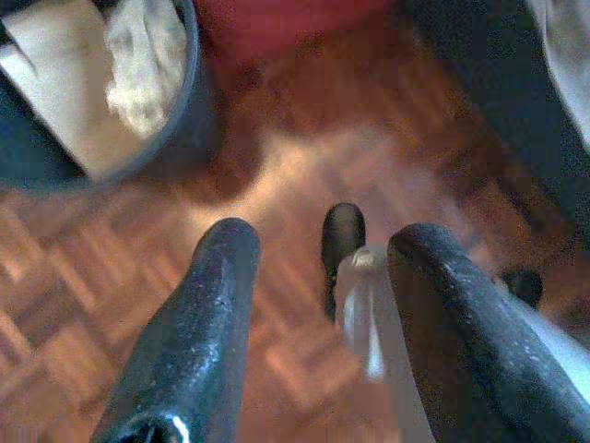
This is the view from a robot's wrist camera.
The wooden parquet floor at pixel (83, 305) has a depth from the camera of 65.6 cm.
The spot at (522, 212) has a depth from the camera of 62.9 cm.
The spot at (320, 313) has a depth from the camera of 64.3 cm.
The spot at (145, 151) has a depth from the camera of 35.8 cm.
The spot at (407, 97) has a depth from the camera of 63.5 cm.
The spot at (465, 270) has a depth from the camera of 7.4 cm.
